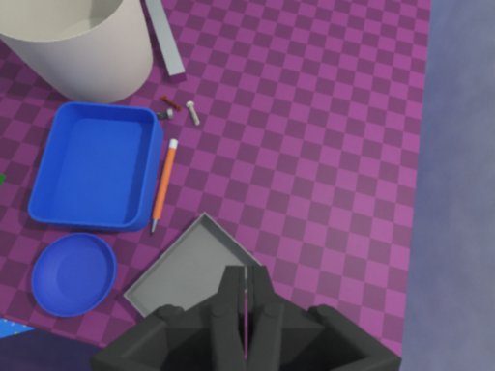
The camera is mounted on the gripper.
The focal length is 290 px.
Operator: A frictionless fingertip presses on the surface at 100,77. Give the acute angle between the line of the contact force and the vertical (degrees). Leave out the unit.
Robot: 87
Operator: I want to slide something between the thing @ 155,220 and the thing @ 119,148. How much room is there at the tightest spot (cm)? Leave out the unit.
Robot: 0.4
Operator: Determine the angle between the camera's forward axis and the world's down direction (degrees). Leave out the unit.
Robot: 18
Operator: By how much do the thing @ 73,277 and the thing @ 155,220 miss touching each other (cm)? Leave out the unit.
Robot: 4.4
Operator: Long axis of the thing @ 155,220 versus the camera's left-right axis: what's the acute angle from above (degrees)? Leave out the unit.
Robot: 82
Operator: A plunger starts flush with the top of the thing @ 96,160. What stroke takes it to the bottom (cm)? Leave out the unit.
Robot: 3.5
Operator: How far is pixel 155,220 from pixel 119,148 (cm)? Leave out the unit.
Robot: 11.5
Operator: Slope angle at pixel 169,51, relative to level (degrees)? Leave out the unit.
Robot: 1
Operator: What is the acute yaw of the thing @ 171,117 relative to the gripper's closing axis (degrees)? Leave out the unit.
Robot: 11
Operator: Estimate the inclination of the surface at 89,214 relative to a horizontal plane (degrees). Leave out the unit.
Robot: 0
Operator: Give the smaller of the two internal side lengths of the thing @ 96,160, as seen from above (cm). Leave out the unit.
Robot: 11.9
